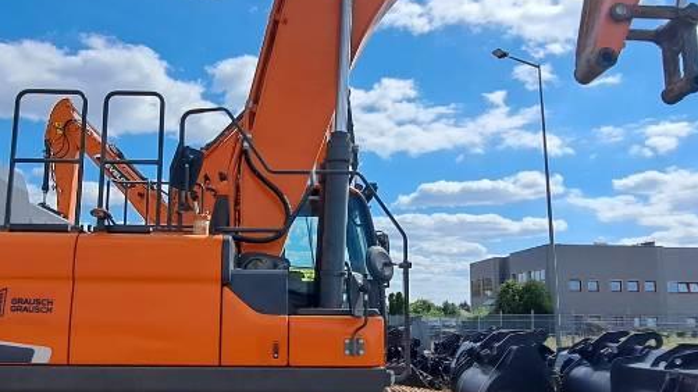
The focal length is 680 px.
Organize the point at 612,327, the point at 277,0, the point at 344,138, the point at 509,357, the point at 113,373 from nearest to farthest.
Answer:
the point at 113,373
the point at 344,138
the point at 277,0
the point at 509,357
the point at 612,327

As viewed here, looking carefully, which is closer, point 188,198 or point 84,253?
point 84,253

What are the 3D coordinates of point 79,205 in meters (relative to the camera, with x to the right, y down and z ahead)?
(-1.70, 0.06, 4.13)

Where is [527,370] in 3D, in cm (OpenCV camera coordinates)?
(205, 205, 803)

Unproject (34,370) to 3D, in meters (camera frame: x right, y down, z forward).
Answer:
(-1.72, 0.95, 3.49)

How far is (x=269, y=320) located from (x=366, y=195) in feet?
5.66

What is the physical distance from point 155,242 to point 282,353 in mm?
951

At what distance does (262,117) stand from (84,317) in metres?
2.06

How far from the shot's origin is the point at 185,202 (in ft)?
14.6

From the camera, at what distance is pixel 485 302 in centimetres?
5830

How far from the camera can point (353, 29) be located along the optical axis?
525cm

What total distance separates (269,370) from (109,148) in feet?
6.21

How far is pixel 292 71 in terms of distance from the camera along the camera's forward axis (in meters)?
5.01

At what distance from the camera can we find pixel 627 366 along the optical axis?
7053 mm

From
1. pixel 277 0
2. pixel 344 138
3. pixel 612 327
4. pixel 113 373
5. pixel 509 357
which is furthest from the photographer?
pixel 612 327

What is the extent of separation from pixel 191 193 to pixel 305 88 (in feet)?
3.75

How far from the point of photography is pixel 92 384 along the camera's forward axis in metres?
3.53

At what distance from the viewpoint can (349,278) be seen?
451 centimetres

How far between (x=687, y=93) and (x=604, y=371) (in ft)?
13.1

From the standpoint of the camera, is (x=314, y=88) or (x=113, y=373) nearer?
(x=113, y=373)

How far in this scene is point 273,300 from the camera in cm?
380

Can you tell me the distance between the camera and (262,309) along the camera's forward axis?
3762mm

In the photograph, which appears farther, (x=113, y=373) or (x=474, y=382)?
(x=474, y=382)
